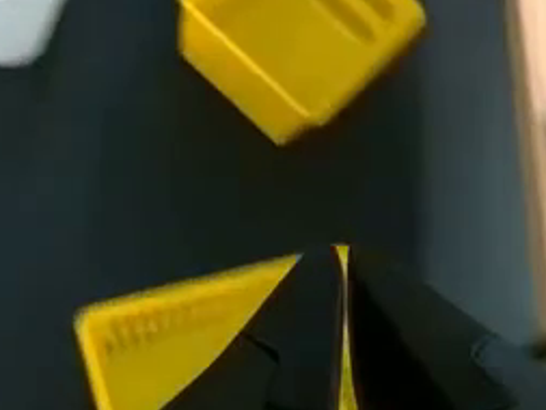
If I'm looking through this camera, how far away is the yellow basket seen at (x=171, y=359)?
It's about 37.3 cm away.

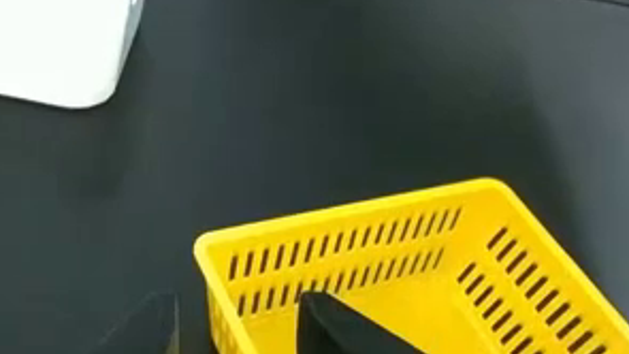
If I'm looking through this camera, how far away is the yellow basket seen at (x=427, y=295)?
It's about 34.6 cm away.

